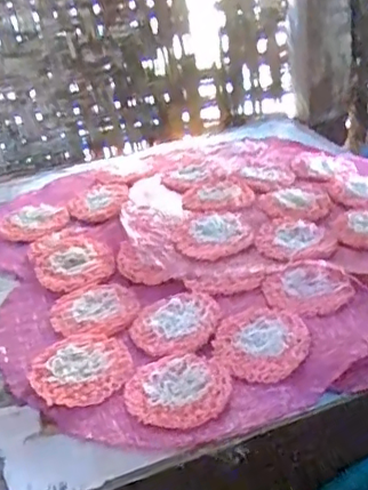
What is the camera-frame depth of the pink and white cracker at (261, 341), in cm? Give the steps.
Edges: (211, 345), (310, 345)
Real size across the line of sight ≈ 8.2 cm
Size in the image = 310 − 211 = 99 px
Focal length ≈ 630 px
Distance = focal length × real size ÷ size in the image = 630 × 8.2 ÷ 99 = 52.2 cm
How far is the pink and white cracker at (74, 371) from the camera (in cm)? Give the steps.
Edges: (28, 371), (132, 371)
Real size across the line of sight ≈ 8.6 cm
Size in the image = 132 − 28 = 104 px
Distance = focal length × real size ÷ size in the image = 630 × 8.6 ÷ 104 = 52.1 cm
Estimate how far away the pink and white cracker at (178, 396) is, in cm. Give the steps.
Edges: (123, 391), (233, 391)
Real size across the line of sight ≈ 8.6 cm
Size in the image = 233 − 123 = 110 px
Distance = focal length × real size ÷ size in the image = 630 × 8.6 ÷ 110 = 49.3 cm
